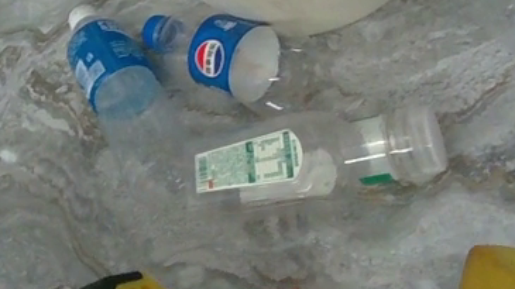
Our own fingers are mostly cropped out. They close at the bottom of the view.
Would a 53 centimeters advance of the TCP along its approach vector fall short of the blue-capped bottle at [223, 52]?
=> No.
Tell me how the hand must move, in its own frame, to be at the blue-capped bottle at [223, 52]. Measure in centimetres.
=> Move 1.3 centimeters to the right, 8.3 centimeters down and 28.4 centimeters forward.
